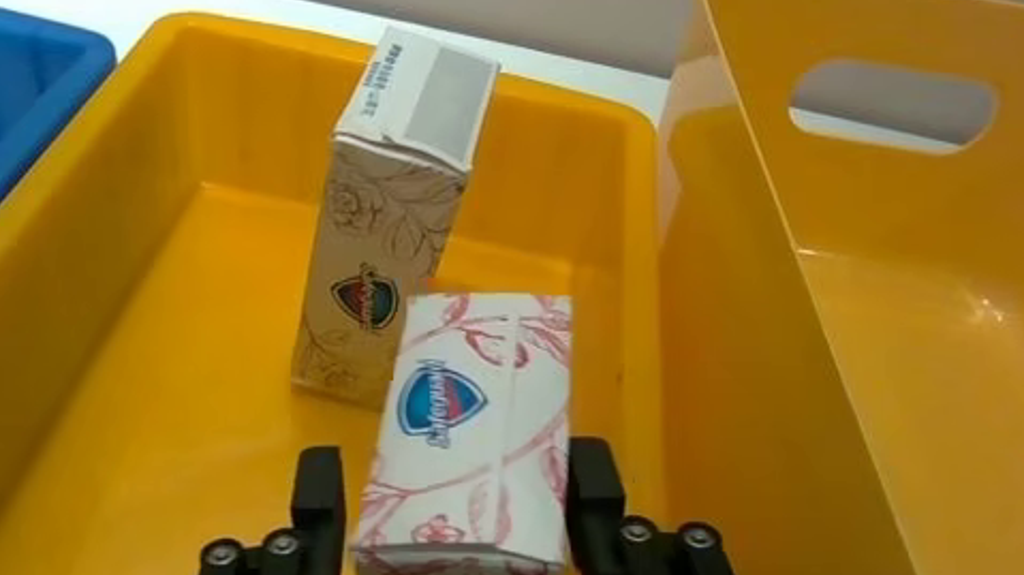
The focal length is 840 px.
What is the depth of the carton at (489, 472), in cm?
14.9
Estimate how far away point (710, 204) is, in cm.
22.1
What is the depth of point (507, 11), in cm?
43.1
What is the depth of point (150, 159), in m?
0.288
